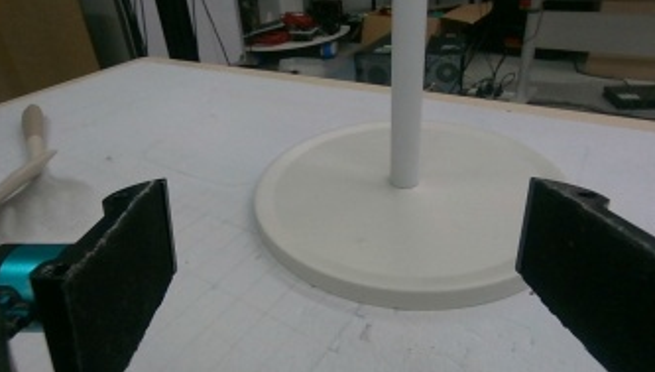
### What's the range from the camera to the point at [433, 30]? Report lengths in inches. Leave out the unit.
95.6

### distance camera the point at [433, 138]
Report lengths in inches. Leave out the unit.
13.6

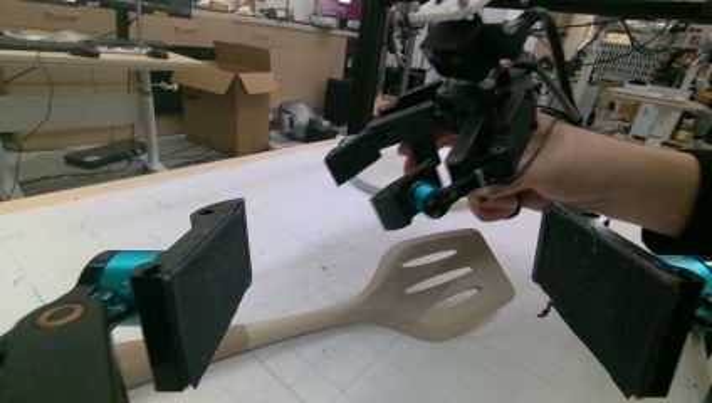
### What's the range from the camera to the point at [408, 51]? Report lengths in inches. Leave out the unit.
137.8

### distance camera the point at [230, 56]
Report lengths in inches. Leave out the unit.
95.0

